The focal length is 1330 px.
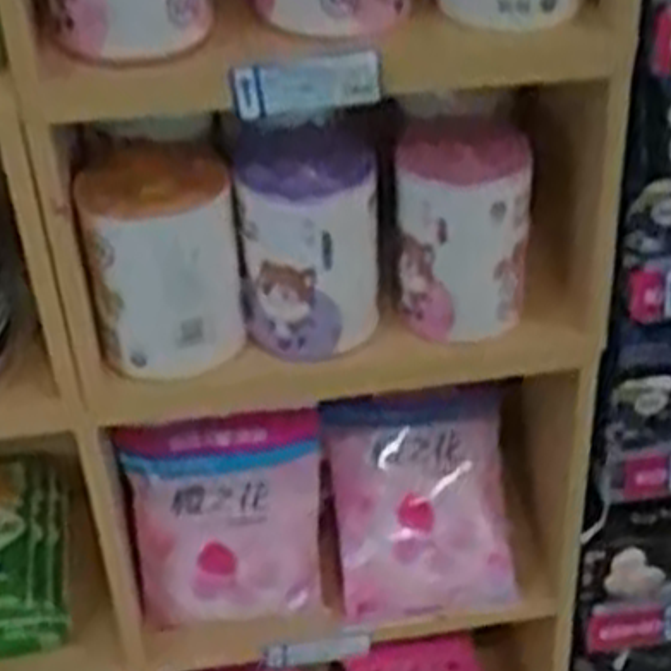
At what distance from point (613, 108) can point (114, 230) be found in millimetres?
381

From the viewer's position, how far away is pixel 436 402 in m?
1.250

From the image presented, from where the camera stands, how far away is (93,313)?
39.98 inches

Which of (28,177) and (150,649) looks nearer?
(28,177)

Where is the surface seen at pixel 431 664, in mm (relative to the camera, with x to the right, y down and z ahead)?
(103, 356, 1418)

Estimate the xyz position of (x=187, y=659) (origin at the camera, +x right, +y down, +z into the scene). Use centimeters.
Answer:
(-13.7, 30.1, 124.0)

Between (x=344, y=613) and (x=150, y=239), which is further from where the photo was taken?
(x=344, y=613)

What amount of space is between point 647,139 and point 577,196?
0.079 meters

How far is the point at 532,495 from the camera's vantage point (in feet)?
4.181

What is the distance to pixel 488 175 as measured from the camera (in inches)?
40.28

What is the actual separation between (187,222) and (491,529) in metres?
0.439

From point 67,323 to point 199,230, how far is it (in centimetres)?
12.0

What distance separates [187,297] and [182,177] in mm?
90

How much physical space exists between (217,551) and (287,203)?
39.9 centimetres

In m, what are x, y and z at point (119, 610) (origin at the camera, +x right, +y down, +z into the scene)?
(-0.195, 0.249, 1.218)

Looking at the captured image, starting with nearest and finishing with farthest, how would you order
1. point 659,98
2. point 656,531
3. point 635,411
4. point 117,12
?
point 117,12
point 659,98
point 635,411
point 656,531

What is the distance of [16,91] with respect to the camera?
89.2 cm

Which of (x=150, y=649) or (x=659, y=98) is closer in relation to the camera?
(x=659, y=98)

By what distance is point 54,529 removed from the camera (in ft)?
4.299

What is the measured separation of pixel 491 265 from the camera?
3.353 feet

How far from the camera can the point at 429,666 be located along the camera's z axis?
1418 millimetres

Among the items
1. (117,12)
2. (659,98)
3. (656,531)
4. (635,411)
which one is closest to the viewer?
(117,12)

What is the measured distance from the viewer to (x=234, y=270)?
1.038 metres
